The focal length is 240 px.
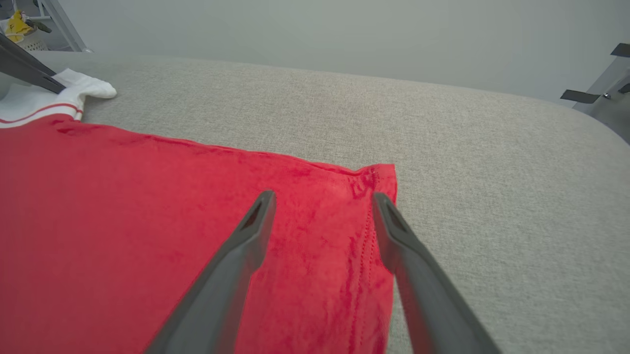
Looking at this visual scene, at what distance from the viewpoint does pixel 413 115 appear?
246mm

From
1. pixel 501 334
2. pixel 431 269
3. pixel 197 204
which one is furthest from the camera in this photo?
pixel 197 204

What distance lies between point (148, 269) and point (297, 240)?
0.09m

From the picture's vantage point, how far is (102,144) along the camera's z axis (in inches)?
7.77

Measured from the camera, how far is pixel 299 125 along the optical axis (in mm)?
226

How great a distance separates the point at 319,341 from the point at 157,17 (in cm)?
69.8

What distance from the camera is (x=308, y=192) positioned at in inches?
6.65

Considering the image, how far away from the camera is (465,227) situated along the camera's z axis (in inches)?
6.33

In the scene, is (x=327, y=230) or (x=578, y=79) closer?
(x=327, y=230)

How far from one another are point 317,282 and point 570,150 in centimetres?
27.4

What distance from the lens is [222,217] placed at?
0.16 m

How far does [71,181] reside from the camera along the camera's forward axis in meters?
0.17

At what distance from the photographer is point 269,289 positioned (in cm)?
13.1

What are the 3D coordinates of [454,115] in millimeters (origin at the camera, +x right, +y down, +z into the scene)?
(148, -63, 249)

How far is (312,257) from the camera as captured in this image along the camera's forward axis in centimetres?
14.2

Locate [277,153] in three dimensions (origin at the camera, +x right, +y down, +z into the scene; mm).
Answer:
(-29, -19, 200)

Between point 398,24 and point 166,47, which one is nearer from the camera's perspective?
point 398,24

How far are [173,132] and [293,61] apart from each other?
390 mm

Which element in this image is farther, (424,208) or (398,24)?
(398,24)

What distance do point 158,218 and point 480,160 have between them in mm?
251

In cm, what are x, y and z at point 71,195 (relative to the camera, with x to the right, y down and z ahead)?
(-17.3, 1.4, 16.7)

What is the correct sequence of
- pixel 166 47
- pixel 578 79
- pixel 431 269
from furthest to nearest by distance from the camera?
pixel 166 47
pixel 578 79
pixel 431 269
